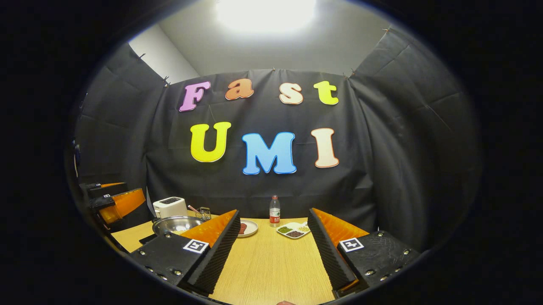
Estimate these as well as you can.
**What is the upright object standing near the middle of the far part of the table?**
It is a clear bottle with a label and a reddish cap.

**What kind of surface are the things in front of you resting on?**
A light wooden table

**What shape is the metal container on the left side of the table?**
It is round.

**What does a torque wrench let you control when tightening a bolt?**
It lets you control how much twisting force is applied to the bolt.

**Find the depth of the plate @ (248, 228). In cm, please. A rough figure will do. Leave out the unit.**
65

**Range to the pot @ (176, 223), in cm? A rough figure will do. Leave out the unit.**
44

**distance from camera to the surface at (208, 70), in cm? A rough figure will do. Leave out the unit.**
189

